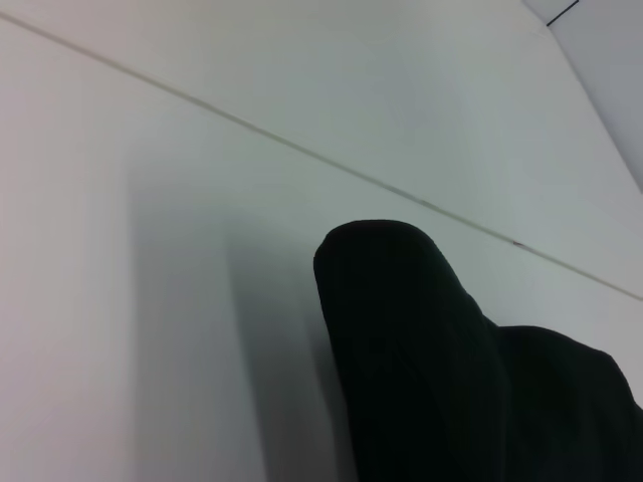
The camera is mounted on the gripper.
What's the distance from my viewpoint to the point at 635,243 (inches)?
27.2
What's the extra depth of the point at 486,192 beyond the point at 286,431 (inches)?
10.0
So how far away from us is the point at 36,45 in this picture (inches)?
9.6
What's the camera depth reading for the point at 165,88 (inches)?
11.1
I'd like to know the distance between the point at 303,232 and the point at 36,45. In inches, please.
5.4
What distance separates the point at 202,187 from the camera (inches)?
10.5
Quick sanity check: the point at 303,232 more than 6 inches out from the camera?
yes
